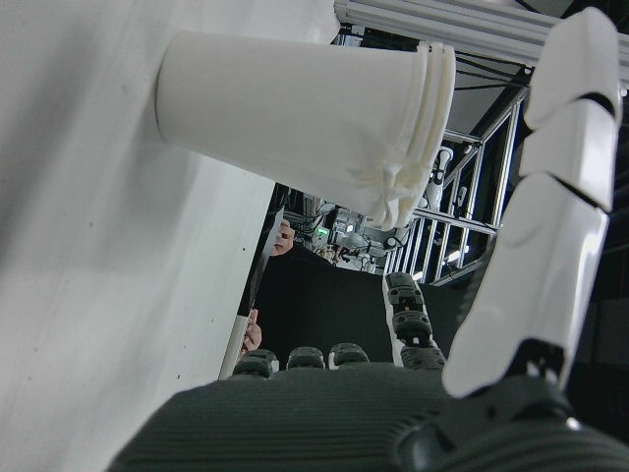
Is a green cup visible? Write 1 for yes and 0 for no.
0
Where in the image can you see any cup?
<295, 108>
